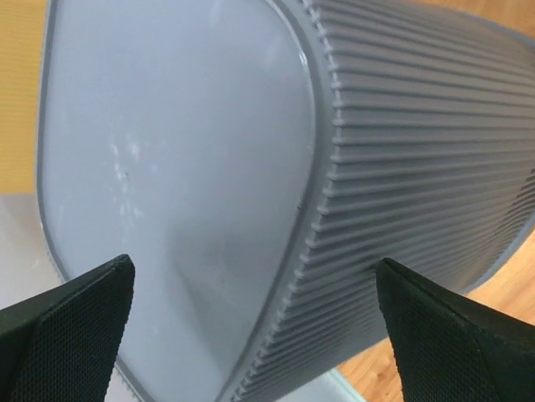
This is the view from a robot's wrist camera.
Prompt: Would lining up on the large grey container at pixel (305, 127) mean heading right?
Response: Yes

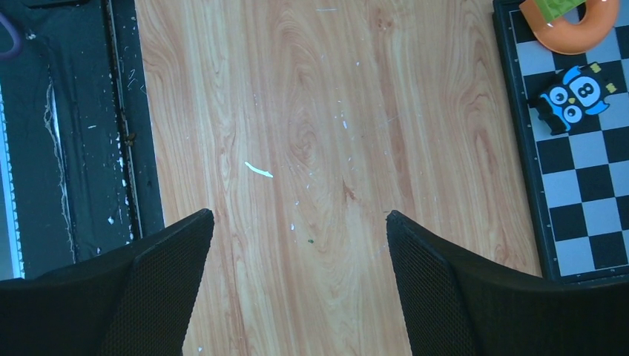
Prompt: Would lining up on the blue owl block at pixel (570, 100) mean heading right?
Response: Yes

